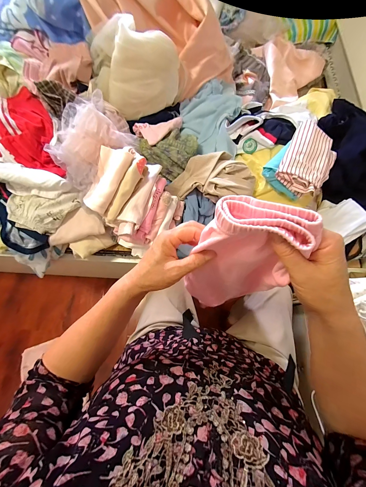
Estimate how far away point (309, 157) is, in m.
0.60
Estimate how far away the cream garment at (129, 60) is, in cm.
65.9
